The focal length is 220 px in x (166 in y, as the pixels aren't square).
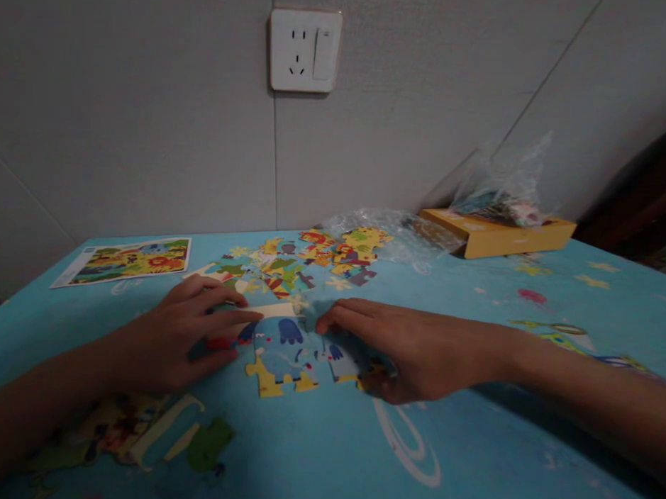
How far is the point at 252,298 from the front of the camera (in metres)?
0.279

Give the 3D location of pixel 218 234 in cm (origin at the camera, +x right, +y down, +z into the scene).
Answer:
(-23.9, -4.2, 42.0)

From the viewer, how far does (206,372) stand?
0.613ft

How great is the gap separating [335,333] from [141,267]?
0.312m

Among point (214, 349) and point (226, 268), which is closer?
point (214, 349)

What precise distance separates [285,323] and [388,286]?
0.553 feet

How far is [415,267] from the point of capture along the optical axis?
0.397 metres

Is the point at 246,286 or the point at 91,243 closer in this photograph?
the point at 246,286

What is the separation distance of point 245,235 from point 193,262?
134 mm

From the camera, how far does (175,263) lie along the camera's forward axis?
1.028 feet

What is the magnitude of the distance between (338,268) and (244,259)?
0.158 meters

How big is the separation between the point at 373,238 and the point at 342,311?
0.243 metres

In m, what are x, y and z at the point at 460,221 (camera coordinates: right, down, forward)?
(0.224, -0.068, 0.458)

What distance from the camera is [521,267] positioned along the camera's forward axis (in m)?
0.442

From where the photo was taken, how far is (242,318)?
205mm

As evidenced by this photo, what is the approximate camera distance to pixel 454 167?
47.0cm

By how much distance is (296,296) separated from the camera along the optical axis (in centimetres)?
29.5

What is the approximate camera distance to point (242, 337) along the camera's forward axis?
227mm

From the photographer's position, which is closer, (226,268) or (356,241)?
(226,268)

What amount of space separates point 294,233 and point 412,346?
33.4 centimetres

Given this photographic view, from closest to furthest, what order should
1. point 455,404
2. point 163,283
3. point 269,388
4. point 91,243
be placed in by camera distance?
point 269,388 < point 455,404 < point 163,283 < point 91,243

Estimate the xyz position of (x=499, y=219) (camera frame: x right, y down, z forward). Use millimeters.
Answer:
(284, -72, 458)

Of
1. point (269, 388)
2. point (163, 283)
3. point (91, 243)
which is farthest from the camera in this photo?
point (91, 243)
